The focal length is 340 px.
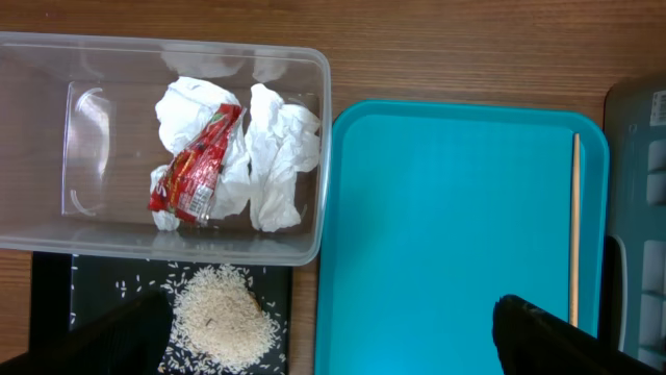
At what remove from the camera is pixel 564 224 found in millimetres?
376

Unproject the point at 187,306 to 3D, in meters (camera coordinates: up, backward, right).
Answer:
(-0.133, -0.379, -0.165)

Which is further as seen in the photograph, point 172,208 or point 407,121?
point 407,121

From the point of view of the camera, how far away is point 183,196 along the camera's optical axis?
339 mm

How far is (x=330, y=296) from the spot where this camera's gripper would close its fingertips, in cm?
29.7

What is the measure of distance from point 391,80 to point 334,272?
225mm

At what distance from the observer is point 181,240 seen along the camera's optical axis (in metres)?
0.341

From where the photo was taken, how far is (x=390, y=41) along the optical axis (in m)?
0.382

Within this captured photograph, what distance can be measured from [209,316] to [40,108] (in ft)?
0.945

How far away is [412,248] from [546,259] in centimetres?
15.1

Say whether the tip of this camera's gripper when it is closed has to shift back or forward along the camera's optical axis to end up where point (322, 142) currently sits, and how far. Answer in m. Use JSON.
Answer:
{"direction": "forward", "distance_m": 0.190}

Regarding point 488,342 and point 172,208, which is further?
point 488,342

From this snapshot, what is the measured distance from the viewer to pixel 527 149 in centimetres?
37.6

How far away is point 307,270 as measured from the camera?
38.3cm

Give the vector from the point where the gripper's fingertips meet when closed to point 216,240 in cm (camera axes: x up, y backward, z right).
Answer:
(-2.0, -25.5, -12.0)

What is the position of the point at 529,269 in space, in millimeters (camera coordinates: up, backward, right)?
(-91, -377, 219)

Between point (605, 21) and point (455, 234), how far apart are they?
29.4 centimetres

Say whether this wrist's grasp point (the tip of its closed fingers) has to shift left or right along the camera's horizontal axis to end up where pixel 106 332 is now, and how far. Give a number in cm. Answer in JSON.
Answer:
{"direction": "left", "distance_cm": 4.6}

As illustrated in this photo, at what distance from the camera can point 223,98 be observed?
0.356m

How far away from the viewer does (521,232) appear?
0.377m

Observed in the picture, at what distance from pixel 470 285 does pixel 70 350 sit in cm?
38.5

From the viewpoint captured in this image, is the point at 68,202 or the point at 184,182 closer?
the point at 184,182

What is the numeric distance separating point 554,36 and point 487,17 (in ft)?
0.258

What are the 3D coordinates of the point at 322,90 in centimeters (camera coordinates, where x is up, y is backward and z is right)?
(8.4, -28.9, -1.0)

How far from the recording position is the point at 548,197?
37.6 centimetres
